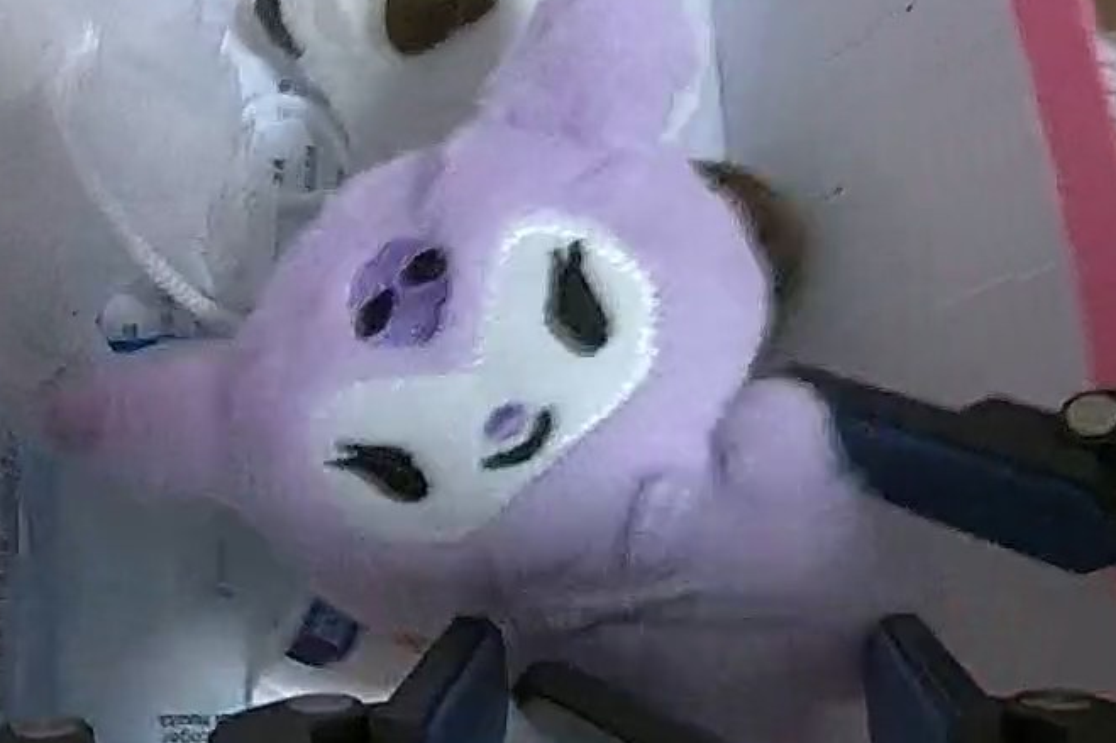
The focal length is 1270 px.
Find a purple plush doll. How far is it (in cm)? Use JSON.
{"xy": [497, 396], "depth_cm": 14.4}
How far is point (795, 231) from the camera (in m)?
0.254
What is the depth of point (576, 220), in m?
0.147
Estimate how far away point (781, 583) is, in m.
0.154
